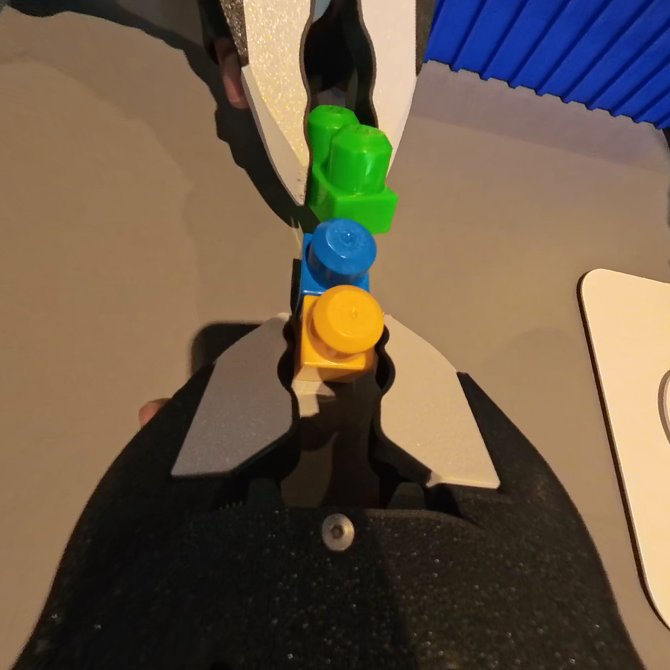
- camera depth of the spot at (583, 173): 25.8 centimetres.
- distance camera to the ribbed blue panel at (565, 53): 25.1 centimetres.
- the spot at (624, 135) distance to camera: 29.4 centimetres.
